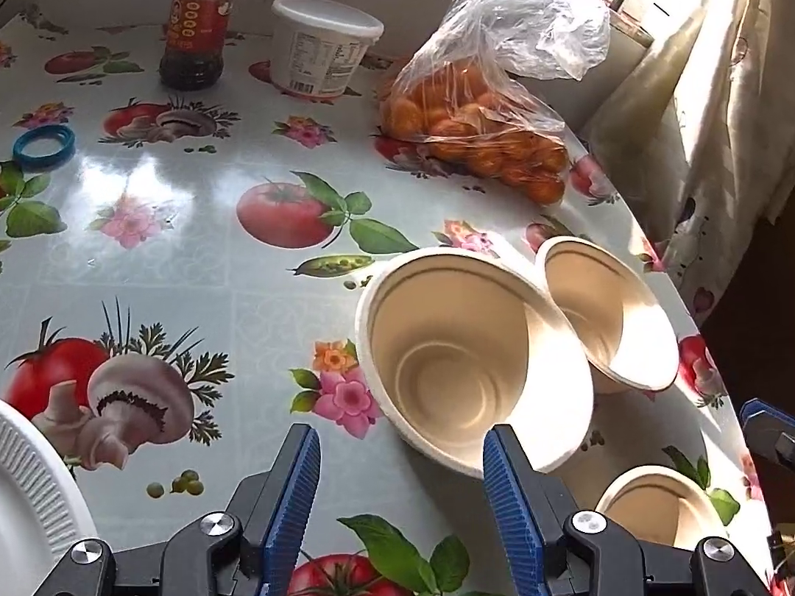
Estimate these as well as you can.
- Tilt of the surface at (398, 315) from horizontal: 57°
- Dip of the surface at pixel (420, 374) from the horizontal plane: 6°
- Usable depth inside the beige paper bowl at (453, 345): 4.7 centimetres
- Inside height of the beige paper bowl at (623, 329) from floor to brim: 4.6 centimetres
